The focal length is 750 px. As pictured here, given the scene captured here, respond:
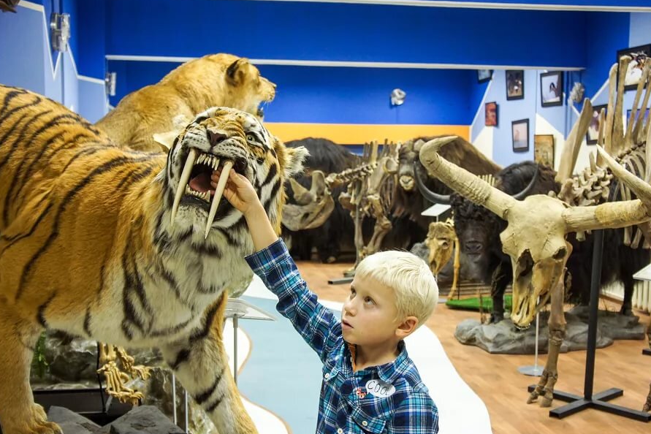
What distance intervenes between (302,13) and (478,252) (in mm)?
2483

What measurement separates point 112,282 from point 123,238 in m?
0.13

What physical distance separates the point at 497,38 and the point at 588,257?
7.07ft

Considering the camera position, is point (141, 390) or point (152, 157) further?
point (141, 390)

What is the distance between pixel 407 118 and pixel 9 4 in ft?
20.1

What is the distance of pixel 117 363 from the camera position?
3.24 meters

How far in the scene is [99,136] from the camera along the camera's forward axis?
2664 mm

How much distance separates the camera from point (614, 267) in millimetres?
6272

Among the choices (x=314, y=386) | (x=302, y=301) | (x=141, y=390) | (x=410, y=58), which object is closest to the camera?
(x=302, y=301)

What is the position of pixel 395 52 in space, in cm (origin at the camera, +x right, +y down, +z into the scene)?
(61, -144, 657)

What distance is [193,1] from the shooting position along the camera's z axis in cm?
625

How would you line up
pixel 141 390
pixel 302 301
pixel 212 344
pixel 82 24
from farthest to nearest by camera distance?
1. pixel 82 24
2. pixel 141 390
3. pixel 212 344
4. pixel 302 301

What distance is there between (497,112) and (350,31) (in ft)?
11.5

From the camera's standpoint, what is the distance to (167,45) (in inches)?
248

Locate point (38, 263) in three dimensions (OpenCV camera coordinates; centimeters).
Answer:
(-84, 14, 219)

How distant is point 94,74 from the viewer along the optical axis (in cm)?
849

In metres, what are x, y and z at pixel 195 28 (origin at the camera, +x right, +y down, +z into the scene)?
(-1.08, -1.56, 6.27)

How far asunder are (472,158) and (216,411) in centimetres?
657

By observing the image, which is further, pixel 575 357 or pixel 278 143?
pixel 575 357

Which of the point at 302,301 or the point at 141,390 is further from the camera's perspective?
the point at 141,390

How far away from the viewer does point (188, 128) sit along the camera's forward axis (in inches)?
73.4

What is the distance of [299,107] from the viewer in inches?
365

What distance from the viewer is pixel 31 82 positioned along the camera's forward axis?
15.5 ft
